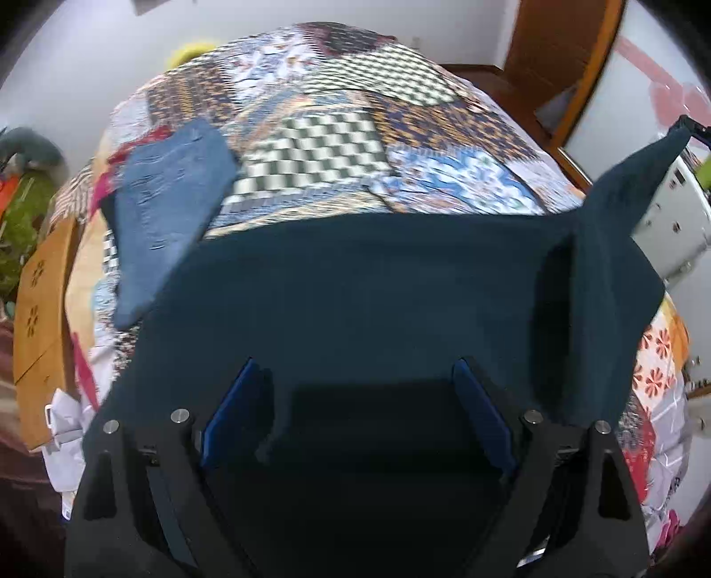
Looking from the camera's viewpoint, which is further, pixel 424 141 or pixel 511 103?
pixel 511 103

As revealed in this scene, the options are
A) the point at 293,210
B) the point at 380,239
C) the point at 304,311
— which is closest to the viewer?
the point at 304,311

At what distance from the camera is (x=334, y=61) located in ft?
1.278

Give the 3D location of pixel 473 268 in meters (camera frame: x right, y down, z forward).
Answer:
(0.070, -0.011, 0.154)

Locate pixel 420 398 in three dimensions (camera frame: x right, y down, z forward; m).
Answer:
(0.029, 0.052, 0.116)

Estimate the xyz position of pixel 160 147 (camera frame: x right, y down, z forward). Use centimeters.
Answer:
(-33.1, -23.4, 32.6)

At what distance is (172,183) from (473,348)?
396 mm

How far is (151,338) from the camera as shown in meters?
0.147

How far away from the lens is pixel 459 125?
358 millimetres

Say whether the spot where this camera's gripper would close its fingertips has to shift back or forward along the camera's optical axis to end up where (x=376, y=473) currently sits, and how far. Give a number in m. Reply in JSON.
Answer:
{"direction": "back", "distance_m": 0.031}

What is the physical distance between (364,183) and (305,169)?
6.2 cm

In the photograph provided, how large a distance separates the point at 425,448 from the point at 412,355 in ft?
0.151

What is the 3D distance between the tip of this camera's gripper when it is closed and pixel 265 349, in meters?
0.048

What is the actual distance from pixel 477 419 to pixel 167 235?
342mm

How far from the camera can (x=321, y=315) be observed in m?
0.144

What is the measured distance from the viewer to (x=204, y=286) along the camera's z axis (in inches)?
6.29

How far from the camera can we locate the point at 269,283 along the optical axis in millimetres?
155

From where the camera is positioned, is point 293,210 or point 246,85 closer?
point 293,210

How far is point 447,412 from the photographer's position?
0.111 m

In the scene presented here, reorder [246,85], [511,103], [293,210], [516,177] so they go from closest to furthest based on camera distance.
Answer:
[293,210]
[516,177]
[246,85]
[511,103]

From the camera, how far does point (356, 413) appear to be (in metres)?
0.116

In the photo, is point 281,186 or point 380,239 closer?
point 380,239

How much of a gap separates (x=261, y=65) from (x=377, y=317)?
61.1 cm

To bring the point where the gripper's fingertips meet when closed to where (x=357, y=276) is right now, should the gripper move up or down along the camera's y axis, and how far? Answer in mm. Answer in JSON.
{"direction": "up", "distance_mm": 41}

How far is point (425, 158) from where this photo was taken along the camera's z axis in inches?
11.90

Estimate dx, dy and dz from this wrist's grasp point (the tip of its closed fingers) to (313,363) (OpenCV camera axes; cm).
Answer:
(-2.1, 0.4, 0.0)

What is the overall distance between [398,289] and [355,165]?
18.3 cm
